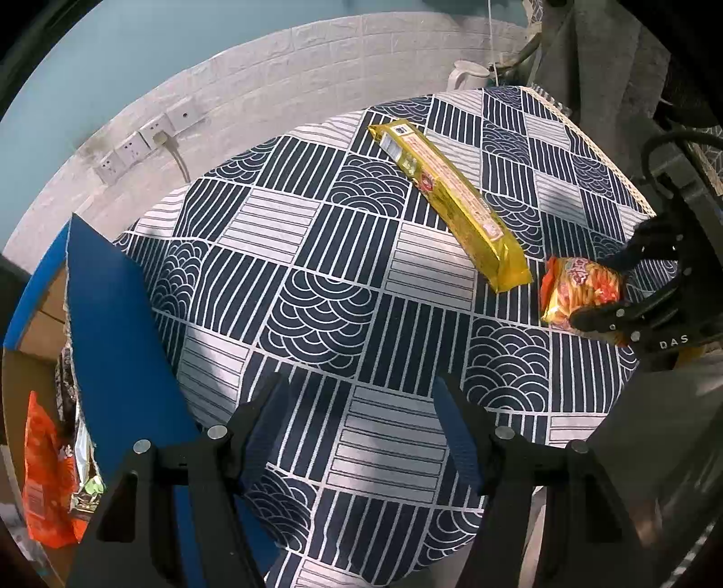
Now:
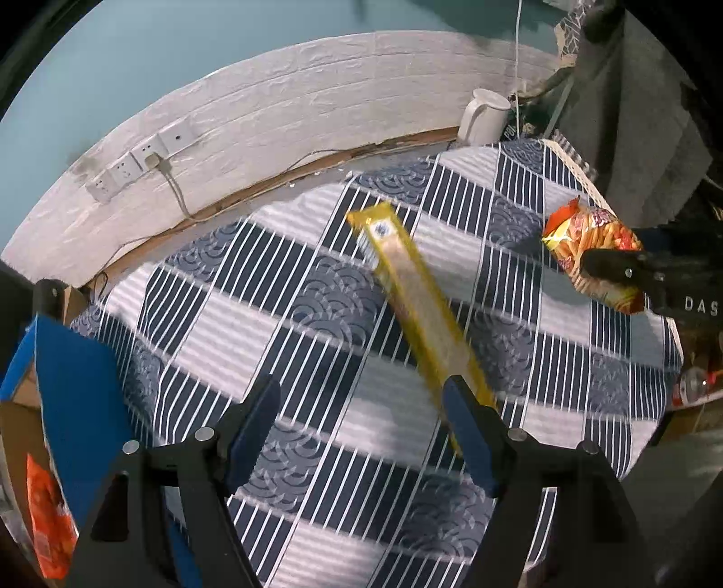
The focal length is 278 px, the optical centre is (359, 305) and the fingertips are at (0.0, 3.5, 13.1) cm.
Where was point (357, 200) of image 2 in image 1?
[375, 118]
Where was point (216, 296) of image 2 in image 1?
[260, 189]
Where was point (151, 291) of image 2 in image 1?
[191, 197]
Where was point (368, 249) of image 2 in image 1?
[391, 147]
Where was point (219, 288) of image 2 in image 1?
[262, 184]
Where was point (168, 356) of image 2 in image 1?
[210, 242]
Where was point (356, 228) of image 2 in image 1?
[378, 135]
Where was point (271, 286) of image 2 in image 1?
[310, 178]
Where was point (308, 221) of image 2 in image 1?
[337, 133]
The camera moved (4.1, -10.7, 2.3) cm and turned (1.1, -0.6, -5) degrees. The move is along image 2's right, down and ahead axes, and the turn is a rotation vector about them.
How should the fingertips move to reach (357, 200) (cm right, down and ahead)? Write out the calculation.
In image 1: (375, 118)
Lens distortion: too large to triangulate
Depth ≈ 25.2 cm
Right of the camera ≈ -0.2 cm
Down from the camera ≈ -10.0 cm
From the fingertips = (right, down, depth) − fingertips = (-0.2, -10.0, 25.2) − (0.0, 3.5, 13.1) = (-0.2, -13.5, 12.1) cm
Between the fingers? no
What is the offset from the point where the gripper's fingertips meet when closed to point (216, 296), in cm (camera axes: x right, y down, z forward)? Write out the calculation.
In image 1: (260, 189)
Lens distortion: too large to triangulate
Depth ≈ 22.1 cm
Right of the camera ≈ -12.6 cm
Down from the camera ≈ -0.8 cm
From the fingertips = (right, down, depth) − fingertips = (-12.6, -0.8, 22.1) − (0.0, 3.5, 13.1) = (-12.6, -4.3, 9.0) cm
Between the fingers? no
